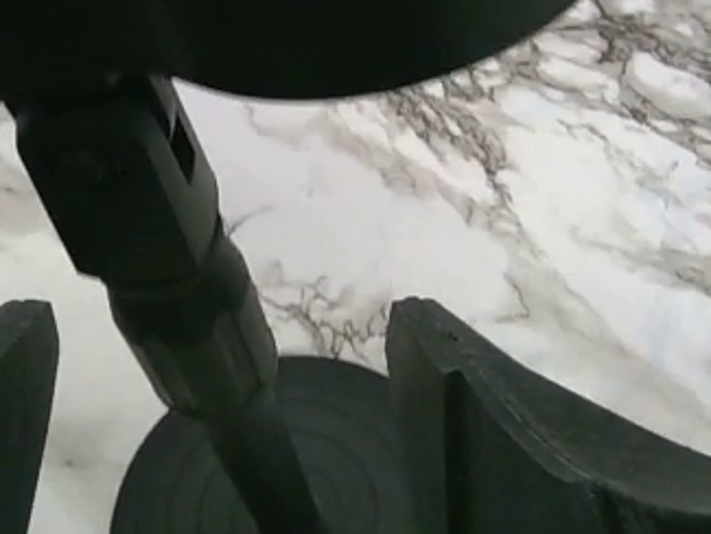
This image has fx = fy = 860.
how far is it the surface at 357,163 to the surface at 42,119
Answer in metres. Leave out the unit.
0.239
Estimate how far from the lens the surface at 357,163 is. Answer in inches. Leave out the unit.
13.1
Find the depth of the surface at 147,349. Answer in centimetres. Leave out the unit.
13.8
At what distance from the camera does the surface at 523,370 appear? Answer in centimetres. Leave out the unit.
11.1
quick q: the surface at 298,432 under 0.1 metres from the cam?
no
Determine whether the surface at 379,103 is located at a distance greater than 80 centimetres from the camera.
no
